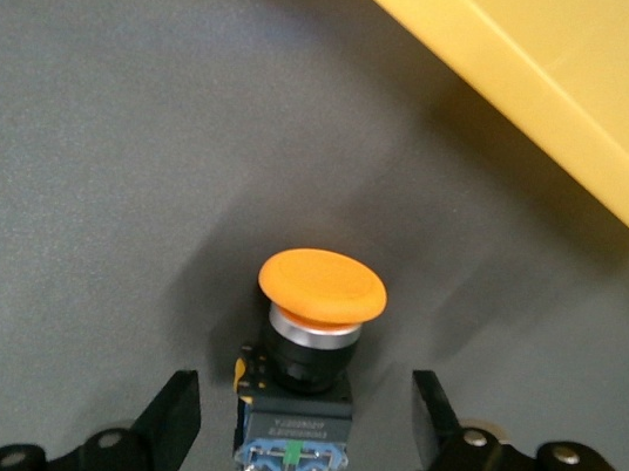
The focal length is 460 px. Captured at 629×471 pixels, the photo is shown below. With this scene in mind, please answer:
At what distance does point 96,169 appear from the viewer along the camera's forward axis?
137 mm

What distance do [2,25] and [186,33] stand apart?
0.156 feet

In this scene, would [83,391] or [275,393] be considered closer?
[275,393]

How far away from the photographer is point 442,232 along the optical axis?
0.159 meters

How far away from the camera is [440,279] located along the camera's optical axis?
16.5 centimetres

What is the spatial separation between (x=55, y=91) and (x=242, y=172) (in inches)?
2.23

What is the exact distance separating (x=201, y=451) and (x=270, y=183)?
4.23 inches

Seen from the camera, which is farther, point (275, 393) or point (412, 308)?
point (412, 308)

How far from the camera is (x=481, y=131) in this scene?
0.148 meters

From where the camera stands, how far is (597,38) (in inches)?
5.62

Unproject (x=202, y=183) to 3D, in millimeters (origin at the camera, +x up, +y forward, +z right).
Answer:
(16, 143, -35)

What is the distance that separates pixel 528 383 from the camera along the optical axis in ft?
0.609

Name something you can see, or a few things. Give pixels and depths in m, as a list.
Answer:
- yellow button [305,361]: 0.136 m

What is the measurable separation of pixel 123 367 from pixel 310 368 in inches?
2.70

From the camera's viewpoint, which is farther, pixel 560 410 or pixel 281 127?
pixel 560 410

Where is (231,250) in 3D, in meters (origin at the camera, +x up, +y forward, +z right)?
(-0.005, 0.151, -0.027)

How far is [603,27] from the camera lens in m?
0.142

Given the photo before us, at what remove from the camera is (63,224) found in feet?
0.463
